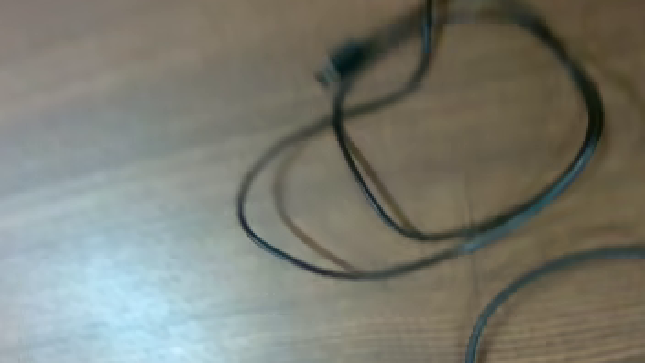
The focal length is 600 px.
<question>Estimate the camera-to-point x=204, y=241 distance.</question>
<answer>34.1 cm</answer>
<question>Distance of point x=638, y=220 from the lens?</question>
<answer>26.4 cm</answer>
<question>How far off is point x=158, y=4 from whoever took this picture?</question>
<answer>38.9 cm</answer>
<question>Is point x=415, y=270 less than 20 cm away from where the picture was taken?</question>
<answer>no</answer>
